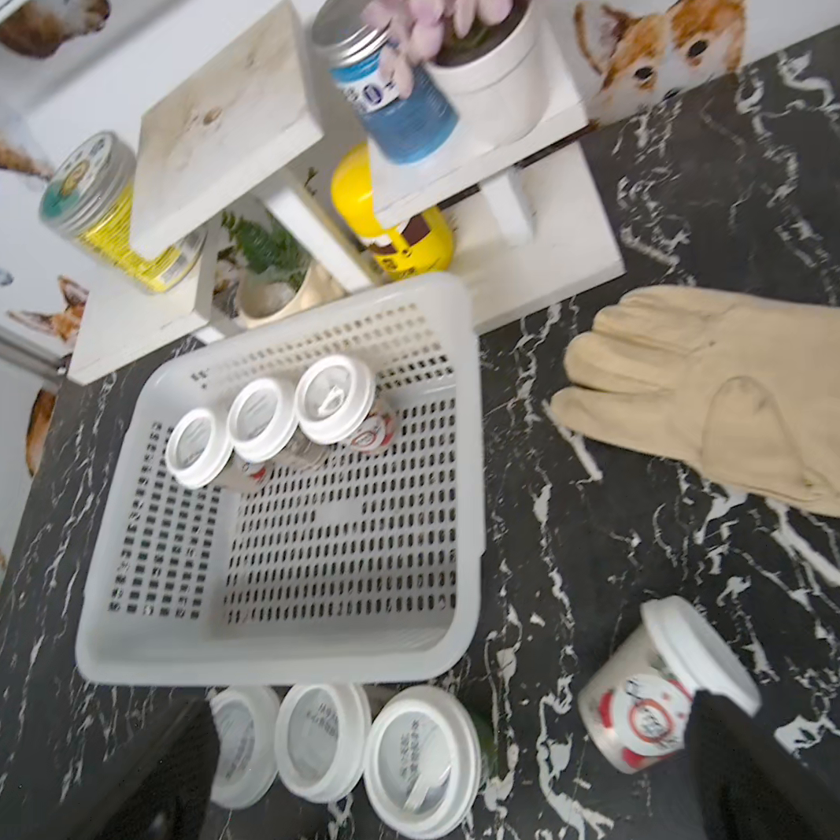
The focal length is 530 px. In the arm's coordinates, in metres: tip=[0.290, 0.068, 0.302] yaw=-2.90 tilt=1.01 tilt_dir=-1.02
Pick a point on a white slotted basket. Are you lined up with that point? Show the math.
White slotted basket: at (320, 577)
Going straight down, the gripper lands at: (643, 717)
Offset right in the picture ≈ -0.266 m
Offset up in the picture ≈ 0.099 m
Picture right, in the arm's axes = (cos(yaw), sin(yaw)) = (cos(-2.90), sin(-2.90)) = (-0.971, -0.239)
Picture up, in the arm's axes = (-sin(yaw), cos(yaw)) = (0.239, -0.971)
Move = offset right × picture right + offset up × picture up = -0.266 × (-0.971, -0.239) + 0.099 × (0.239, -0.971) = (0.282, -0.033) m
New position = tip + move = (0.290, 0.068) + (0.282, -0.033) = (0.572, 0.035) m
Distance to move = √(0.282² + (-0.033)²) = 0.284 m
Lined up (within 0.02 m)? 0.284 ≥ 0.02, so no
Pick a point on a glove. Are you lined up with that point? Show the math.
Glove: at (813, 406)
Going straight down, the gripper lands at: (643, 717)
Offset right in the picture ≈ 0.126 m
Offset up in the picture ≈ 0.171 m
Picture right, in the arm's axes = (cos(yaw), sin(yaw)) = (cos(-2.90), sin(-2.90)) = (-0.971, -0.239)
Picture up, in the arm's axes = (-sin(yaw), cos(yaw)) = (0.239, -0.971)
Move = offset right × picture right + offset up × picture up = 0.126 × (-0.971, -0.239) + 0.171 × (0.239, -0.971) = (-0.081, -0.196) m
New position = tip + move = (0.290, 0.068) + (-0.081, -0.196) = (0.209, -0.128) m
Distance to move = √((-0.081)² + (-0.196)²) = 0.212 m
Lined up (within 0.02 m)? 0.212 ≥ 0.02, so no
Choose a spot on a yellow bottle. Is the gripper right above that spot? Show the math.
Yellow bottle: at (414, 249)
Going straight down, the gripper lands at: (643, 717)
Offset right in the picture ≈ -0.146 m
Offset up in the picture ≈ 0.349 m
Picture right, in the arm's axes = (cos(yaw), sin(yaw)) = (cos(-2.90), sin(-2.90)) = (-0.971, -0.239)
Picture up, in the arm's axes = (-sin(yaw), cos(yaw)) = (0.239, -0.971)
Move = offset right × picture right + offset up × picture up = -0.146 × (-0.971, -0.239) + 0.349 × (0.239, -0.971) = (0.225, -0.304) m
New position = tip + move = (0.290, 0.068) + (0.225, -0.304) = (0.515, -0.236) m
Distance to move = √(0.225² + (-0.304)²) = 0.378 m
Lined up (within 0.02 m)? 0.378 ≥ 0.02, so no
